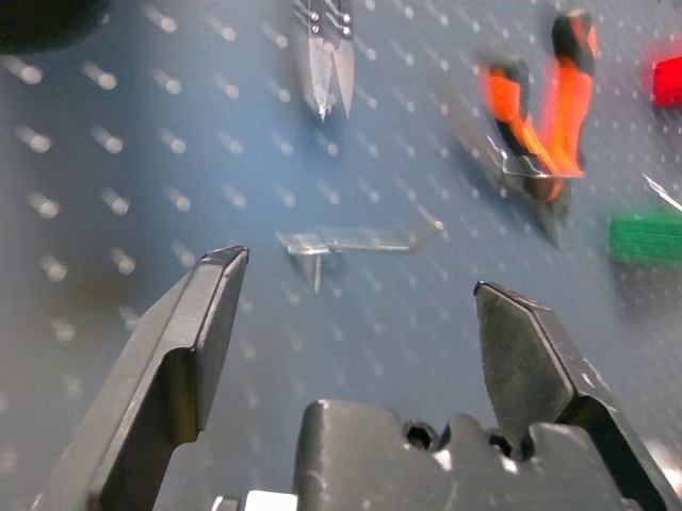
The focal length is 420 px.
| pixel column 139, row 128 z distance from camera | 7.2 inches |
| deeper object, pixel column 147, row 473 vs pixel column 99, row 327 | Pixel column 99, row 327 |
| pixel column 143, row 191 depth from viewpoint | 7.3 inches |
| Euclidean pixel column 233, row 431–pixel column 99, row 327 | 3.0 inches |
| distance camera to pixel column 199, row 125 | 7.6 inches |
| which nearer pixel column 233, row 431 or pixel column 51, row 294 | Pixel column 51, row 294 |
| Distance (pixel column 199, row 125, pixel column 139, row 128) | 1.0 inches |
